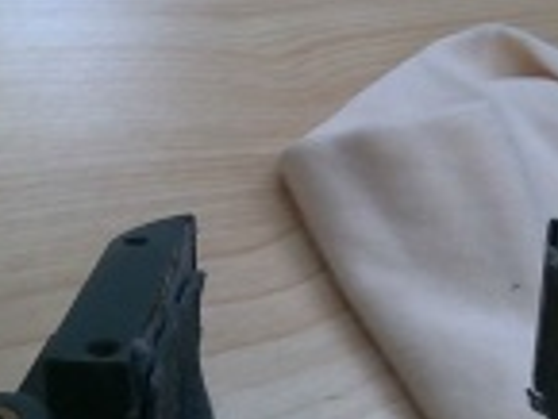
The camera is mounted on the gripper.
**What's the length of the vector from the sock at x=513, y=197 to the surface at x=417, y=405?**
0.043 m

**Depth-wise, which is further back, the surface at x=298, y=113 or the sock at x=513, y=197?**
the surface at x=298, y=113

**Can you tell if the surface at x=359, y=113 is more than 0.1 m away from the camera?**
yes

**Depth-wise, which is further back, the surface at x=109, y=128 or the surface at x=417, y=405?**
the surface at x=109, y=128

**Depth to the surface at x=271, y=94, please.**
0.184 m

